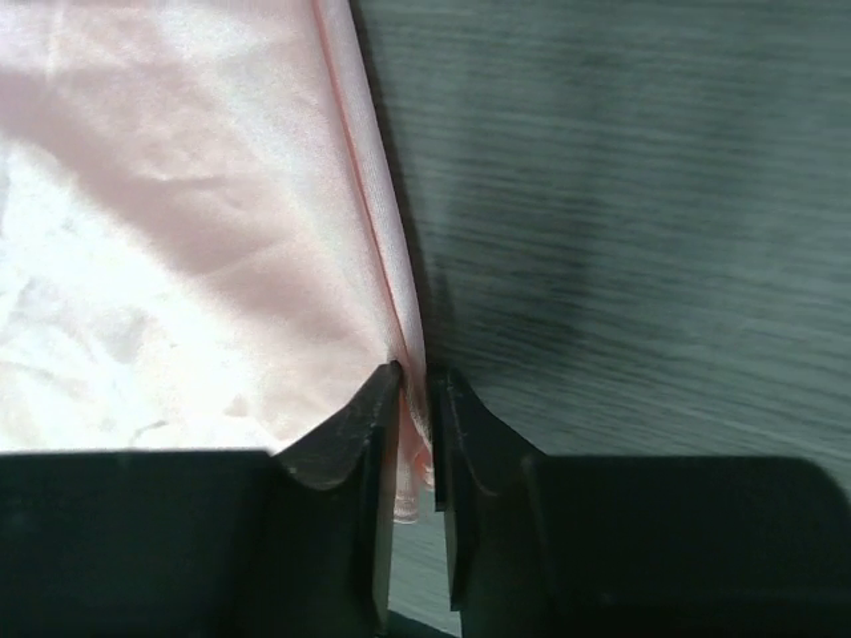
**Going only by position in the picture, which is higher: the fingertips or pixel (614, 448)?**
the fingertips

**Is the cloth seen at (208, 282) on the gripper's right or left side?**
left

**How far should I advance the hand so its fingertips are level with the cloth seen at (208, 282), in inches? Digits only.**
1.3

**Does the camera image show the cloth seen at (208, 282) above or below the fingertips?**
above

